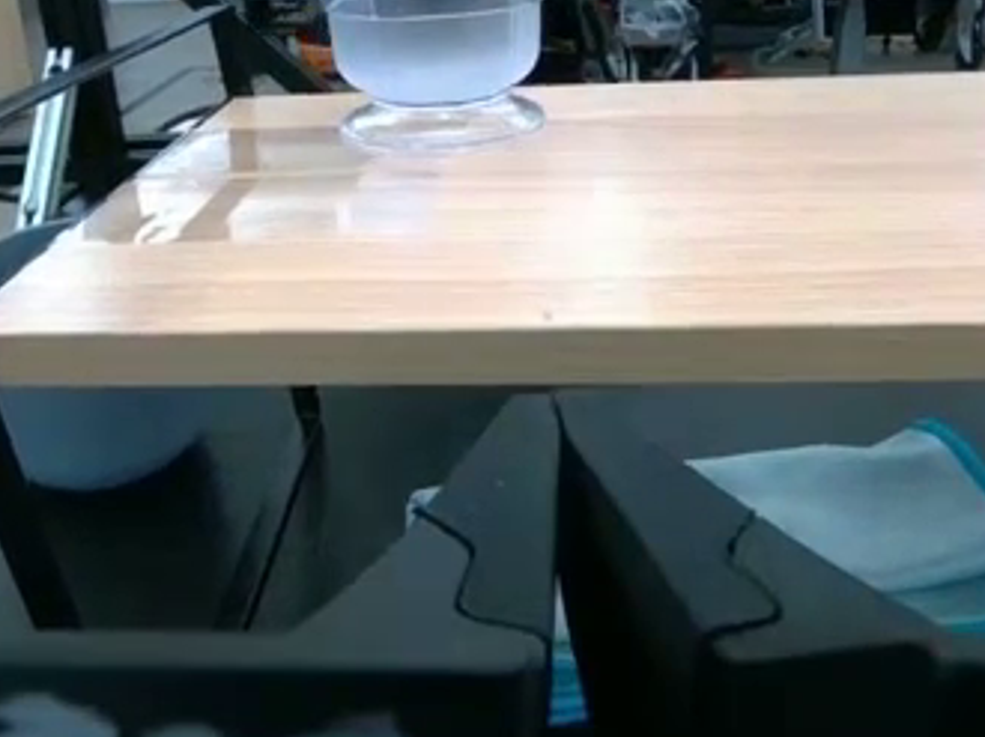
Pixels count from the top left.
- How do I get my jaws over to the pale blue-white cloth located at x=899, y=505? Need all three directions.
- Right 146 mm, down 140 mm, forward 190 mm.
